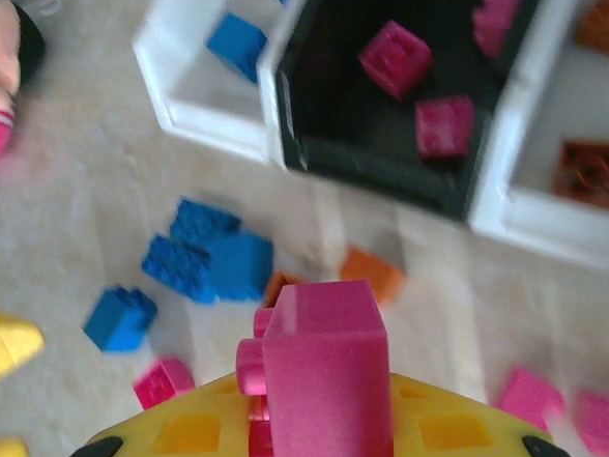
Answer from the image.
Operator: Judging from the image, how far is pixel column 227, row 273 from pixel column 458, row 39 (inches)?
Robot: 8.5 in
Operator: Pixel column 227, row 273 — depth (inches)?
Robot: 10.6 in
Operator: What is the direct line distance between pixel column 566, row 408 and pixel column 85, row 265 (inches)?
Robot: 14.9 in
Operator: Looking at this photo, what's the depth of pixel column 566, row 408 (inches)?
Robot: 8.0 in
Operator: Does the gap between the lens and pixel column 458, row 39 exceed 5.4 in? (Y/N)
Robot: Y
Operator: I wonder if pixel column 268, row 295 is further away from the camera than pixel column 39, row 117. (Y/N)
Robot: N
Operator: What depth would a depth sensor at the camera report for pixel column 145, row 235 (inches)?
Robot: 13.7 in
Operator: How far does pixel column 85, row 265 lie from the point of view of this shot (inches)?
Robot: 14.6 in
